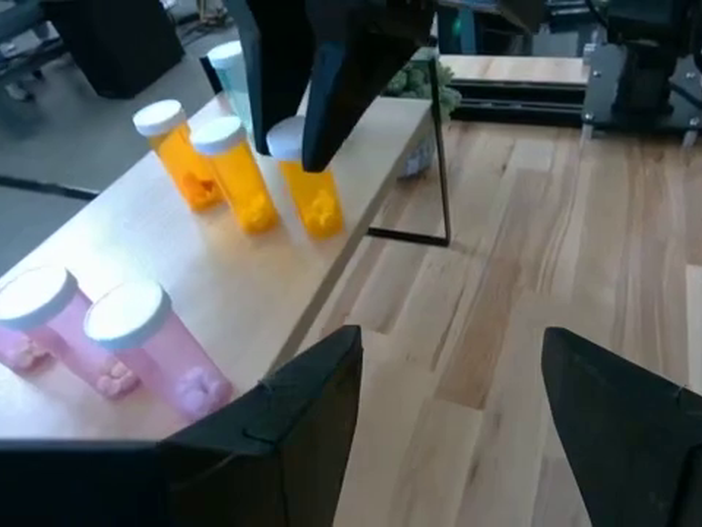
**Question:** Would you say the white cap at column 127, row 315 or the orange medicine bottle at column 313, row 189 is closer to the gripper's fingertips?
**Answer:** the white cap

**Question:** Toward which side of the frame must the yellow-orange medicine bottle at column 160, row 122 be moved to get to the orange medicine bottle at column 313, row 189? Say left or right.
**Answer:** right

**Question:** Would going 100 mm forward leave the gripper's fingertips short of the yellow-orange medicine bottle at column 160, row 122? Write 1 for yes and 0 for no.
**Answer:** 1

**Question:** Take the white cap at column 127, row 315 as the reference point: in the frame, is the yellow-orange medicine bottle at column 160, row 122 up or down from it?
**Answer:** up

